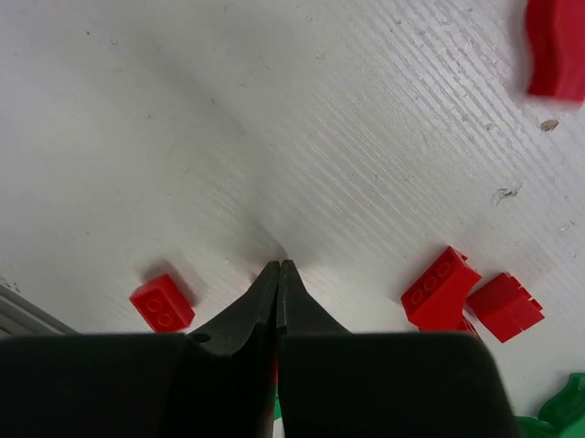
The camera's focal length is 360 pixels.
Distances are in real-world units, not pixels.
Kindly provide the distance between pixel <12, 151> and pixel <540, 241>.
212 millimeters

How far is pixel <360, 75> from me, looking through this camera?
122 millimeters

Need depth of pixel <462, 261> from the camera.
138 millimeters

Guess how far pixel <142, 109> is from the lens.
130 millimeters

Work out how far pixel <12, 151> is from the camera's viewpoint.
139 millimeters

What's the distance from my viewpoint to pixel <346, 158>?
134 millimeters

